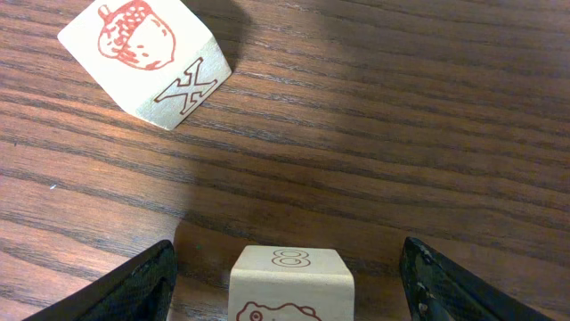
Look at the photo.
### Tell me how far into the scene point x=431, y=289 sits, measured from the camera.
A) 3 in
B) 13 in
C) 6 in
A

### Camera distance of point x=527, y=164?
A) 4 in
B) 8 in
A

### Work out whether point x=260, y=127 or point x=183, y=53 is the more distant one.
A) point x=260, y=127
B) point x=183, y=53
A

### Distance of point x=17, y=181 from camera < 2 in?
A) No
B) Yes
A

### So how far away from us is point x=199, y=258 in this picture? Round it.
4 in

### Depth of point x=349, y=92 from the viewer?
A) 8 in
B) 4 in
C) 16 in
B

